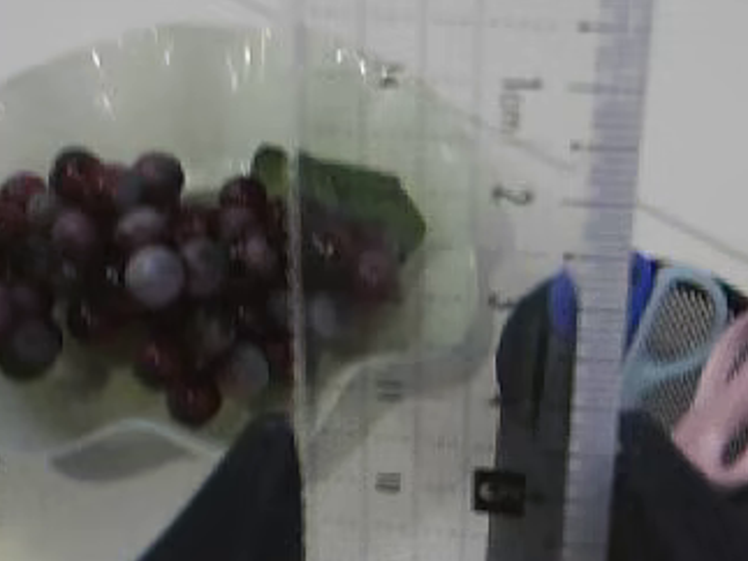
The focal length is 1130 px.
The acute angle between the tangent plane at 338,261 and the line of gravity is 21°.
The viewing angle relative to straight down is 43°.
